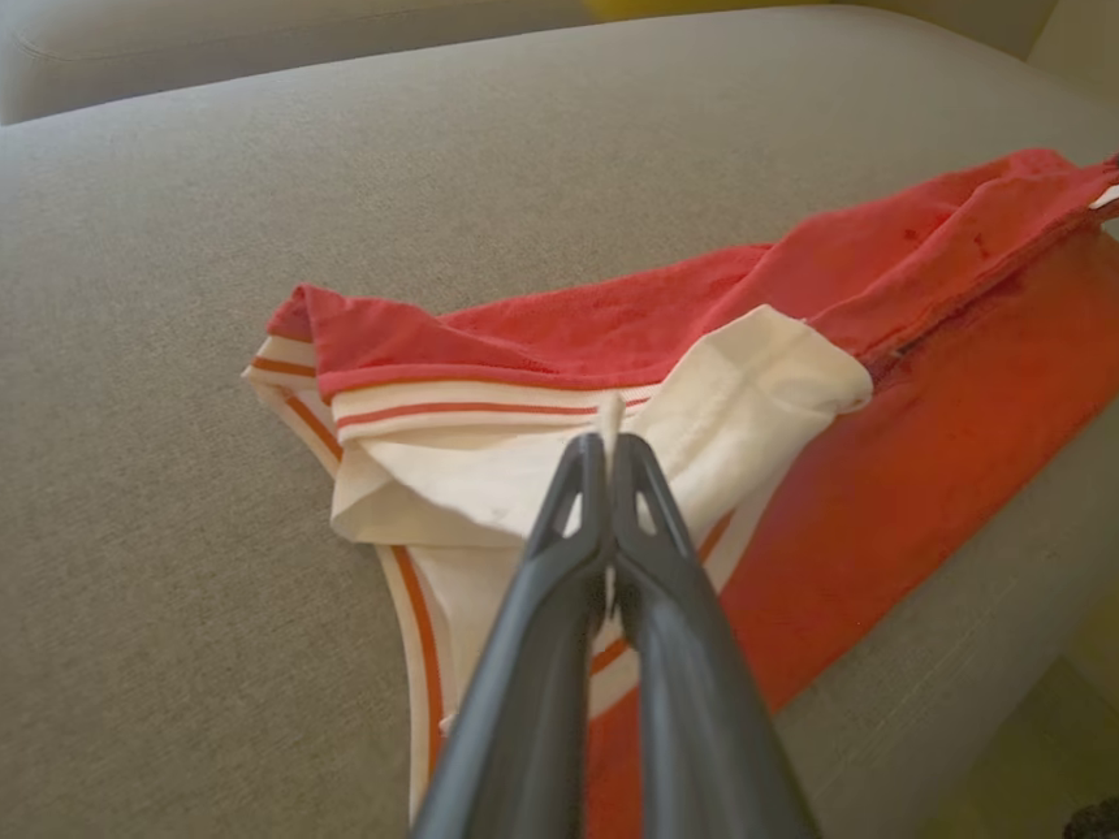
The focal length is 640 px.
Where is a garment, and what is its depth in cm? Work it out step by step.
Position in the image: (914, 307)
Opposite edges: (711, 253), (819, 670)
Apparent span = sqrt((819 - 711)^2 + (670 - 253)^2) = 431 px
True span: about 16.4 cm
Depth = focal length * true span / apparent span = 640 * 16.4 / 431 = 24.4 cm
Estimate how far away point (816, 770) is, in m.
0.18
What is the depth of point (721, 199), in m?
0.32
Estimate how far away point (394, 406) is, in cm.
17.2
